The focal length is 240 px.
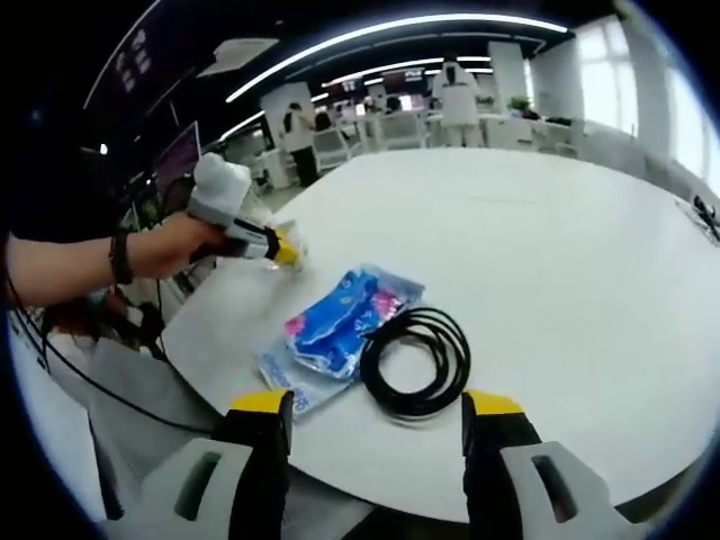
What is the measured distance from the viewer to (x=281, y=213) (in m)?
0.704

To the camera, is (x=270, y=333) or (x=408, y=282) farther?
(x=270, y=333)

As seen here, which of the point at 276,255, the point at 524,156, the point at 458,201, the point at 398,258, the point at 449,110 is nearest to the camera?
the point at 276,255

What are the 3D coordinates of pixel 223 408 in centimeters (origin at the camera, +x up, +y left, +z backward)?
(-16.8, 19.1, -23.3)

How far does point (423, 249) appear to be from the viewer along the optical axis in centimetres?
38.9

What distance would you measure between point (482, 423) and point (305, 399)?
200 millimetres

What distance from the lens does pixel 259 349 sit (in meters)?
0.302

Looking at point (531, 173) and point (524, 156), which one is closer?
point (531, 173)

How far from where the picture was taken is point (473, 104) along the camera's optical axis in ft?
6.258

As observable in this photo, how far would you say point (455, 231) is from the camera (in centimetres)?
41.0

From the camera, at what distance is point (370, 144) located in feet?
10.191

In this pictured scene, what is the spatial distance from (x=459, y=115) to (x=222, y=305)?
9.227ft

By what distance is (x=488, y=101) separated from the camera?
3104 millimetres

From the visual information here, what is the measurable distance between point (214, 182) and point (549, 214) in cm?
58.8

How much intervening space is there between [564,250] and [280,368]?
46.4 centimetres

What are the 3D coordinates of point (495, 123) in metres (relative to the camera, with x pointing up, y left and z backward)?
(1.966, -1.571, -2.211)

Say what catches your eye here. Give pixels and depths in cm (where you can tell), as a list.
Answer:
- coiled black cable (414, 362)
- blue packet (335, 320): 26.4 cm

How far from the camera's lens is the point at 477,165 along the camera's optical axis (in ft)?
2.237
